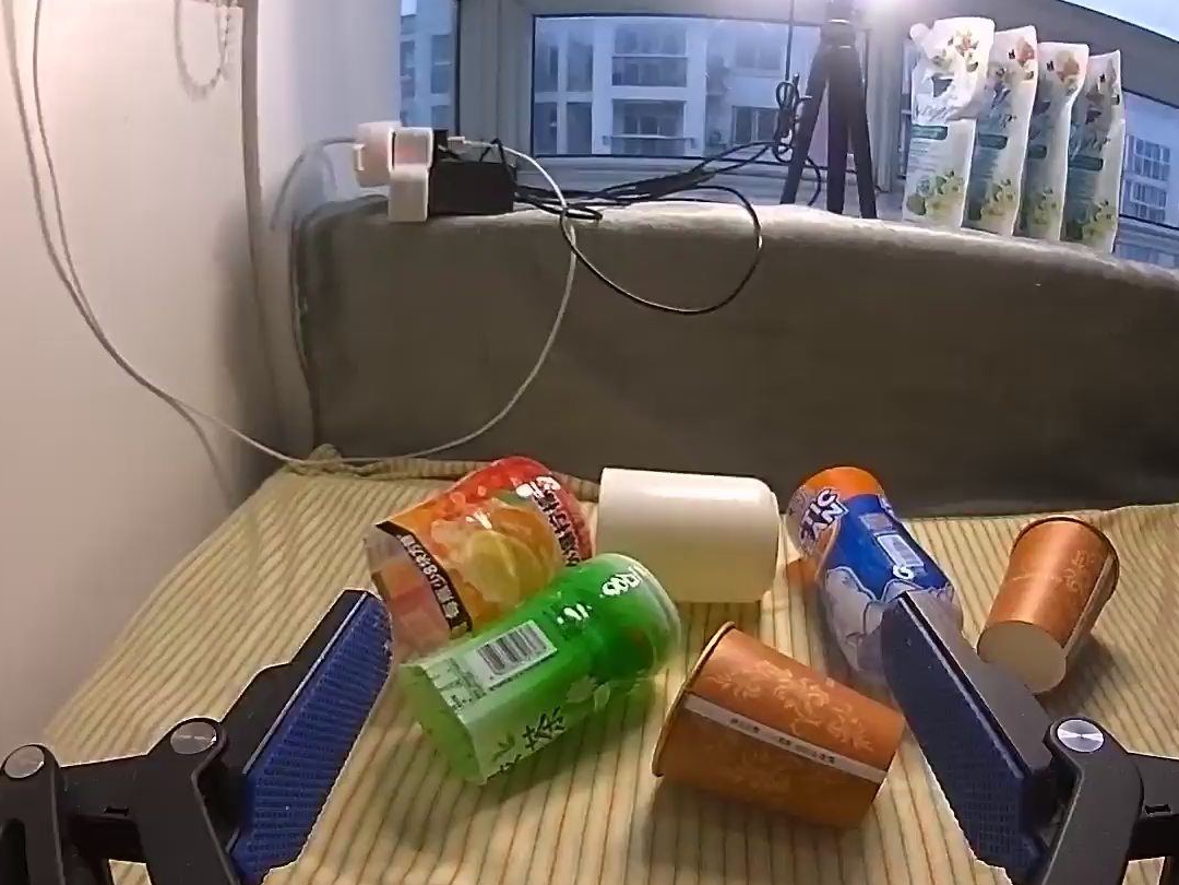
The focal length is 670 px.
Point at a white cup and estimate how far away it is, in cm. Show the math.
Position in the image: (687, 532)
Edge pixels: (593, 530), (778, 544)
Apparent span = sqrt((778 - 593)^2 + (544 - 530)^2) = 186 px
Physical span ≈ 9.6 cm
Distance from the camera = focal length * physical span / apparent span = 670 * 9.6 / 186 = 34.6 cm
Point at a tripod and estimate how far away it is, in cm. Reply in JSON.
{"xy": [842, 121], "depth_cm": 52.5}
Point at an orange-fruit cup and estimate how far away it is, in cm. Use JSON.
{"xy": [474, 544], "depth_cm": 29.7}
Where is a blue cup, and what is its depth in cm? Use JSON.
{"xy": [860, 559], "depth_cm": 31.4}
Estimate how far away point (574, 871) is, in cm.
20.9
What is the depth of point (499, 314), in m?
0.479
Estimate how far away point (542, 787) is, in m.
0.248
